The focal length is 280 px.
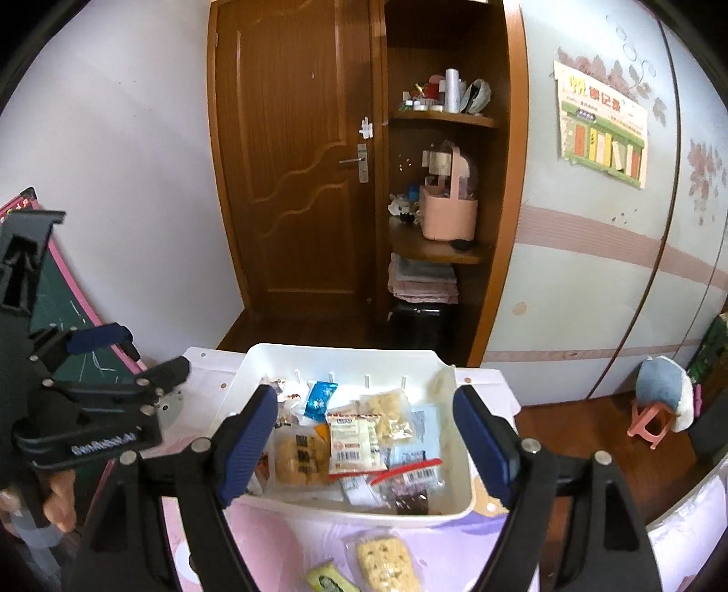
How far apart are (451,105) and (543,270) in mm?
580

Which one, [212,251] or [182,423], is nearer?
[182,423]

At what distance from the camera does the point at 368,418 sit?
325 mm

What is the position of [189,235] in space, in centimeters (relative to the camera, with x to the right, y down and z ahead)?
(-82.8, -37.3, 109.2)

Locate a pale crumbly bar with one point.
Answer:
(387, 565)

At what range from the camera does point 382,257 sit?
1.416 metres

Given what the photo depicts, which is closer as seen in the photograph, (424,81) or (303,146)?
(424,81)

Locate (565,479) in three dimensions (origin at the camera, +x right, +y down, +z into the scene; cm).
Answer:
(6.3, 5.2, 5.8)

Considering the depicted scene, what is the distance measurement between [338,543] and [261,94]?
1.591 m

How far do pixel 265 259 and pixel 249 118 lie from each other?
2.651 ft

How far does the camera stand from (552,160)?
534mm

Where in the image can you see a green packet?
(326, 581)

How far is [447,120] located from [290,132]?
0.863m

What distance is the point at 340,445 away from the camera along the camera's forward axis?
0.975 feet

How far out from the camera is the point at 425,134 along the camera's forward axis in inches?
40.63

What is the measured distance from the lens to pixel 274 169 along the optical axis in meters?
1.207

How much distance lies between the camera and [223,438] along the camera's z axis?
0.077 meters

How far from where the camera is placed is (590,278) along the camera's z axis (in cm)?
71.1

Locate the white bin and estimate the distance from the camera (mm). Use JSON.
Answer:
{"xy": [460, 478], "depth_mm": 260}
